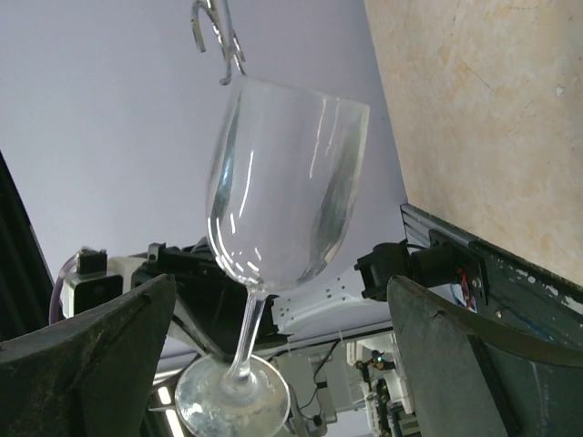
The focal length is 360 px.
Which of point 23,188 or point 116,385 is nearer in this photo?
point 116,385

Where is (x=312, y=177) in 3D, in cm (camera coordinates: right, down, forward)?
(0.8, -1.7, 13.6)

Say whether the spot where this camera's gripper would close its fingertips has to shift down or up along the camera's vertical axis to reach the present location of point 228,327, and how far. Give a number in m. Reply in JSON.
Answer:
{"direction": "down", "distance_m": 0.057}

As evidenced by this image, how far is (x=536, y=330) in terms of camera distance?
0.382 meters

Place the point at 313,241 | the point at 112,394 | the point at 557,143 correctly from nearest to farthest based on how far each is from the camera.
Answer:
the point at 112,394, the point at 313,241, the point at 557,143

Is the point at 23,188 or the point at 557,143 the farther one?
the point at 23,188

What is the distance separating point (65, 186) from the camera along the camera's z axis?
871 millimetres

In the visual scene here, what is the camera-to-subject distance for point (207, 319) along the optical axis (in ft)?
0.871

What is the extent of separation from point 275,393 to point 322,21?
2.610 ft

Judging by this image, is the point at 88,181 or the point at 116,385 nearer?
the point at 116,385

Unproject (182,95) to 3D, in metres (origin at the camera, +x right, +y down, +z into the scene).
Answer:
(-0.252, -0.293, 0.823)

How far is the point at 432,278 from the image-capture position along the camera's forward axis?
1.813 ft

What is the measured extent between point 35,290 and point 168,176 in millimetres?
2404

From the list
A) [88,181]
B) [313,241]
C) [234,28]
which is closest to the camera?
[313,241]

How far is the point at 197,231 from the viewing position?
88.2cm

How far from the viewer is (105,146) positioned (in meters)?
0.847

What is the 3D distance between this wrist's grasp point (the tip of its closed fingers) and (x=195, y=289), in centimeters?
16.8

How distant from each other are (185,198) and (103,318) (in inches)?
31.96

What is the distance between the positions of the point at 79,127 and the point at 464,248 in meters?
0.863

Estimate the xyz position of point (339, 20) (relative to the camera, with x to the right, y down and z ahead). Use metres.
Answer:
(0.106, -0.444, 0.782)

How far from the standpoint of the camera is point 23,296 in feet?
8.197

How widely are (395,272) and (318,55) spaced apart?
52.8 cm

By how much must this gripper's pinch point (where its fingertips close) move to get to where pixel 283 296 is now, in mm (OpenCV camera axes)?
(-11, 118, 513)

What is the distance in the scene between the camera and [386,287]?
0.125m

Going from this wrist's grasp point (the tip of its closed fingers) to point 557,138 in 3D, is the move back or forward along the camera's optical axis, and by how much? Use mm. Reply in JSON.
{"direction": "forward", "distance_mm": 133}

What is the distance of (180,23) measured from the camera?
79.6cm

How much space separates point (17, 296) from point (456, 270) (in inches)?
114.92
